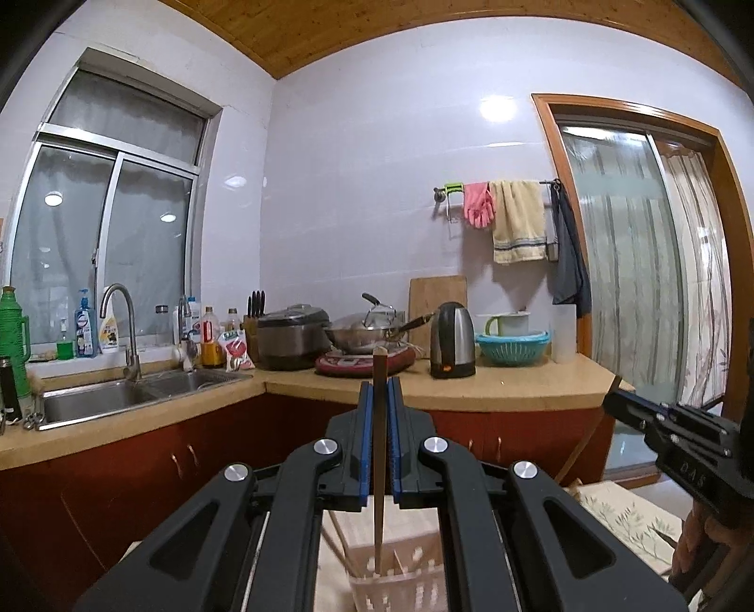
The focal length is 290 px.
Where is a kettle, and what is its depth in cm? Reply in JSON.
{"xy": [451, 336], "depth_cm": 83.8}
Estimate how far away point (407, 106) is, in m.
1.271
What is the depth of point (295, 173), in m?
1.558
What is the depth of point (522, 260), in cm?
101.2
